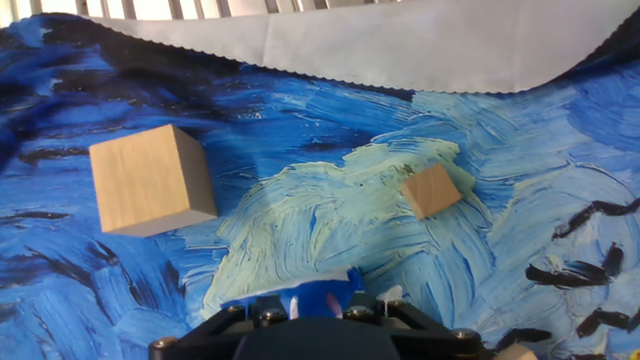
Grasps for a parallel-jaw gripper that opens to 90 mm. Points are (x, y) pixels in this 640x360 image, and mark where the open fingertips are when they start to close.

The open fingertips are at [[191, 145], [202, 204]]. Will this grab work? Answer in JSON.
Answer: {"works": false, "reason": "too_narrow"}

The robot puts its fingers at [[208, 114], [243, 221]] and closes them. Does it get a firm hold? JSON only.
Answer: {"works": false, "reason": "misses"}

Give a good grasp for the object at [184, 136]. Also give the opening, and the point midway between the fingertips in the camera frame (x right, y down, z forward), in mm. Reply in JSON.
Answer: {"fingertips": [[126, 243], [205, 140]], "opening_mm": 90, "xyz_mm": [-111, 11, 321]}

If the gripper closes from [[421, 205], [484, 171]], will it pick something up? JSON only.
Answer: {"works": false, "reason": "finger_hits_object"}

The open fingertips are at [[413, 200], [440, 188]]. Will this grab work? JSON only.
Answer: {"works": false, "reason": "too_narrow"}

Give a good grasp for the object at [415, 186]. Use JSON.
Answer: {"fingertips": [[395, 210], [458, 177]]}

